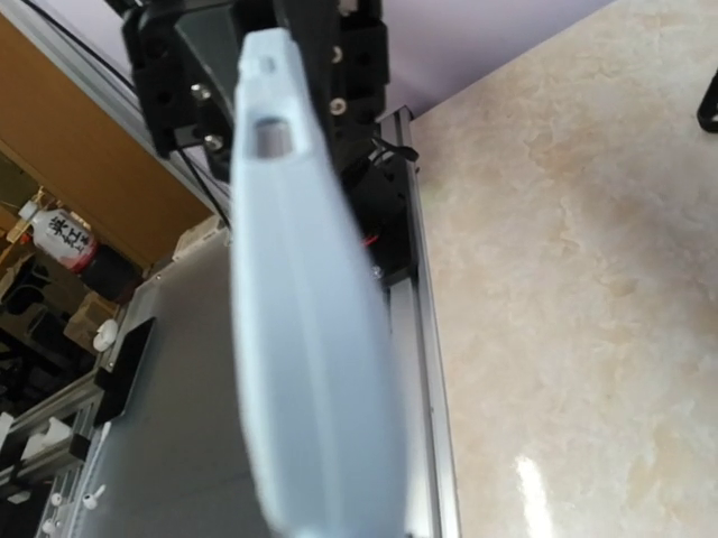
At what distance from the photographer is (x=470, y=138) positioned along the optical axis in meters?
0.590

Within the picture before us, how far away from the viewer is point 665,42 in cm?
48.5

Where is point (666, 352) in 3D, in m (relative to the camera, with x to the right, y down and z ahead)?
(0.186, 0.049, 0.312)

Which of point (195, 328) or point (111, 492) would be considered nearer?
point (111, 492)

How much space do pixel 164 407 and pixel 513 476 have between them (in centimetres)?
44.0

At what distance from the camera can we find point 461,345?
1.376ft

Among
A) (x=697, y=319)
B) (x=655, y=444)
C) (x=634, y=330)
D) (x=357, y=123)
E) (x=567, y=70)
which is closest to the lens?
(x=357, y=123)

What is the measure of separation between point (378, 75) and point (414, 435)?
0.258 metres

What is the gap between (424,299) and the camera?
476mm

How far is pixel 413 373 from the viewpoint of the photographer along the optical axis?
0.431m

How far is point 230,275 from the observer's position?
2.428ft

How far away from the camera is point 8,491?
711 millimetres

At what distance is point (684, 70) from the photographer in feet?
1.462

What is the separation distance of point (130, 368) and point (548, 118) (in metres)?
0.595

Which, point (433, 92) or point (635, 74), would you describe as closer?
point (635, 74)

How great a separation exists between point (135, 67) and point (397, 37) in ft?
1.752

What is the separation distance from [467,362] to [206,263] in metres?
0.506

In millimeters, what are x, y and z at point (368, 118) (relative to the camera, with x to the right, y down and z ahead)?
(6, -63, 233)

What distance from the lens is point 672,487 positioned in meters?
0.263

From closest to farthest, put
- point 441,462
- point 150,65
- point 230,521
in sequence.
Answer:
point 150,65 < point 441,462 < point 230,521

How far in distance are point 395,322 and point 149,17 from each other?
34.2cm

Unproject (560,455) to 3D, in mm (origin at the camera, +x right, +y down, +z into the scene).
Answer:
(121, 109, 316)

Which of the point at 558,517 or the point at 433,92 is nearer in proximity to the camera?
the point at 558,517
